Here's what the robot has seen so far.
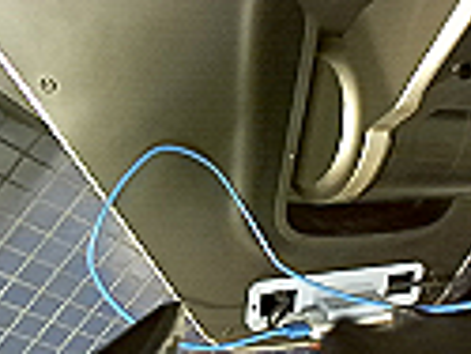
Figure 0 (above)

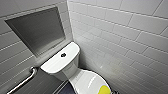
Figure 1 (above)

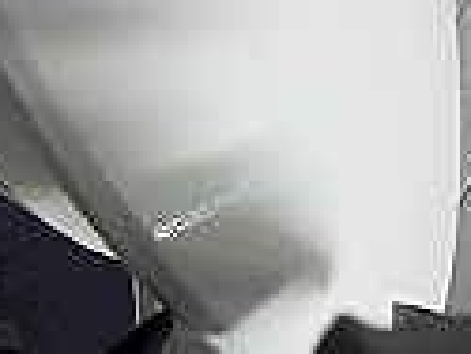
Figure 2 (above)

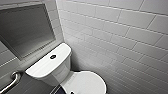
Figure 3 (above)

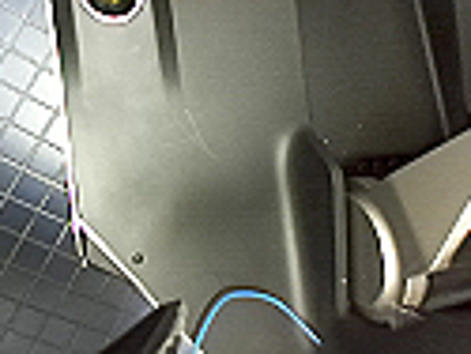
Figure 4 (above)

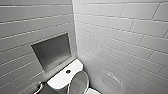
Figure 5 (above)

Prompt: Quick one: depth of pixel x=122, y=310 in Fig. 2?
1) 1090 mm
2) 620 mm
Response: 1)

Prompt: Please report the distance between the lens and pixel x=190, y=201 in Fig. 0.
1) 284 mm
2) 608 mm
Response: 1)

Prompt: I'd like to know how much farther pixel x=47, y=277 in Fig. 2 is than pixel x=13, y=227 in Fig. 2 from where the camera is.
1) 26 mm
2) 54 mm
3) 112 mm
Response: 3)

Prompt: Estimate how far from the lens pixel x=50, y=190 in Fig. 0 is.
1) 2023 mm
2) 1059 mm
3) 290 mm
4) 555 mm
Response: 4)

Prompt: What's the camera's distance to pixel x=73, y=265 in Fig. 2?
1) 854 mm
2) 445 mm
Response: 1)

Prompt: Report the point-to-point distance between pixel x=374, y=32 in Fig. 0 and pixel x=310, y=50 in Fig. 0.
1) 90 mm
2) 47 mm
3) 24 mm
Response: 2)

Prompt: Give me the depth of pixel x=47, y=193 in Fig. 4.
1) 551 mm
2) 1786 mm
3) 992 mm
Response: 1)

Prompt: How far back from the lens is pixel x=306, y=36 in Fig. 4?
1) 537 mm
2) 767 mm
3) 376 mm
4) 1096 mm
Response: 3)

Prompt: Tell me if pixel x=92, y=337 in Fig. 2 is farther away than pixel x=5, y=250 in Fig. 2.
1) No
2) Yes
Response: 2)

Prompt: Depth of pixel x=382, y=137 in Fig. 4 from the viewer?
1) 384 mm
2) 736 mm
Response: 1)

